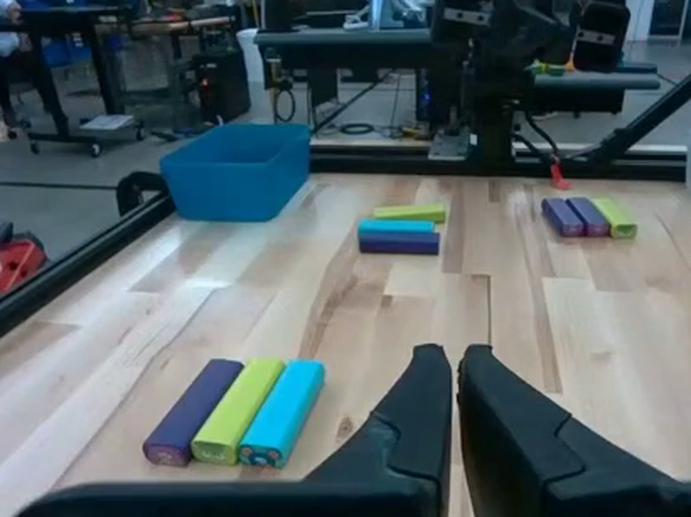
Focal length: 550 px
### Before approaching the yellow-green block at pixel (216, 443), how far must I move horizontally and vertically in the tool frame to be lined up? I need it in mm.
Move 110 mm to the left and 126 mm down.

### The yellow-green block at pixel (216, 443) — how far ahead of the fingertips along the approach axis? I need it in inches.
About 5.6 in.

